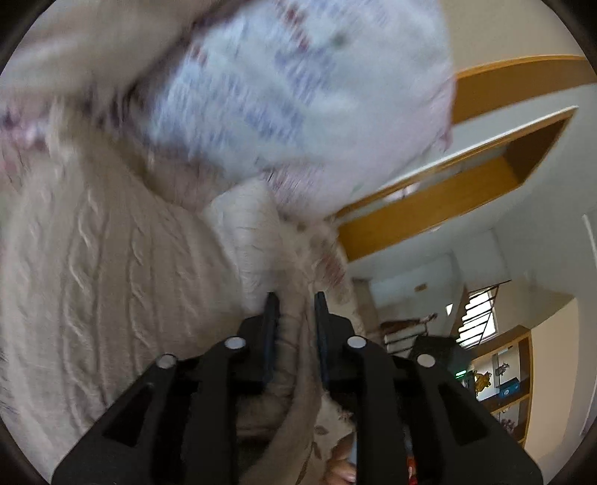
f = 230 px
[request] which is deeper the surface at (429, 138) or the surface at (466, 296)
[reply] The surface at (466, 296), I'd say.
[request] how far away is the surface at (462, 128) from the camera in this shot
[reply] It's about 45.5 cm away.
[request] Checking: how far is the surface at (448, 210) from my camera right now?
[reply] Looks like 133.6 cm.
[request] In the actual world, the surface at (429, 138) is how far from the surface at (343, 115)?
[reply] About 22.4 cm apart.
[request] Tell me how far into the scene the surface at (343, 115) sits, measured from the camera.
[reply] About 21.8 cm from the camera.
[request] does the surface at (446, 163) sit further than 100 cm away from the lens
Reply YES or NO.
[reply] NO
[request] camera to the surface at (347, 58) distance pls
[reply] About 16.2 cm from the camera.
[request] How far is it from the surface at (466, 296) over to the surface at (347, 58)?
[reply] Around 383.2 cm.
